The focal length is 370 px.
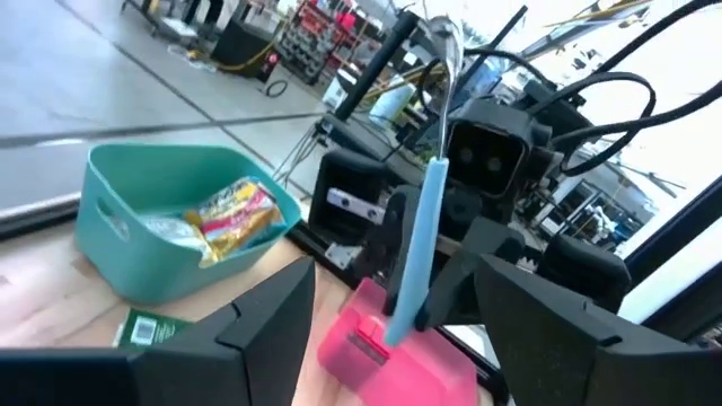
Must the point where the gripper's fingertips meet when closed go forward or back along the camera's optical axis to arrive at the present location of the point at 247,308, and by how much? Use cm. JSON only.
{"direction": "back", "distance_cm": 3.8}

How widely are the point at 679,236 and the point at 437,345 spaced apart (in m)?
0.442

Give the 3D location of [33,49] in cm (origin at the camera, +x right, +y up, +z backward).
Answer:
(-217.8, 103.5, -238.3)

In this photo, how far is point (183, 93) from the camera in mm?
3219

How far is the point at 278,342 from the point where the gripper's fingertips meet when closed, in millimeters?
46

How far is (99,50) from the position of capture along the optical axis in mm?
2912

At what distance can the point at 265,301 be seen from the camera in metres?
0.076

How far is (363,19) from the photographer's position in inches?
187.94

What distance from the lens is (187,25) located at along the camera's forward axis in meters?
4.198

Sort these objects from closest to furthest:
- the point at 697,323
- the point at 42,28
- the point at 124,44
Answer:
the point at 42,28 → the point at 124,44 → the point at 697,323

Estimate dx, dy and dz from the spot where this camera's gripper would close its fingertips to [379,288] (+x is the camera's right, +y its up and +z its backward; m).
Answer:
(0.018, -0.131, -0.560)

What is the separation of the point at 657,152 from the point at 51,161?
492.6 centimetres

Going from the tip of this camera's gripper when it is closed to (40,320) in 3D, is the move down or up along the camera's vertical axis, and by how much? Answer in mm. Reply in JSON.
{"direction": "down", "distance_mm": 92}

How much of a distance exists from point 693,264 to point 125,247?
467.7cm

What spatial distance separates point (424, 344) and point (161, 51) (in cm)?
413.3

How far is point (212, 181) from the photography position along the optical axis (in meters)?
0.598

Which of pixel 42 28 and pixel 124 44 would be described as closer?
pixel 42 28

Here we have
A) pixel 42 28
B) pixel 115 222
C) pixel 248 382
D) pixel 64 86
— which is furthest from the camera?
pixel 42 28

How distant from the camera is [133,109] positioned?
8.249ft

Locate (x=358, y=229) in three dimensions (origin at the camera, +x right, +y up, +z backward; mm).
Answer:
(-4, -16, -259)

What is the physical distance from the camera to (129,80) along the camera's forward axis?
9.147 ft

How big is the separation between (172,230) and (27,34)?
3084 mm

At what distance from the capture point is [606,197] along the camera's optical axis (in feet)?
13.775

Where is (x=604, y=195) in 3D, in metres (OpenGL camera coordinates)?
(2.779, 0.124, -4.201)

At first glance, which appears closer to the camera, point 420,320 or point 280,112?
point 420,320

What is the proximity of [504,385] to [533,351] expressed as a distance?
2.521 ft

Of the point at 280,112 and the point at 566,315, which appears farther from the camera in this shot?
the point at 280,112
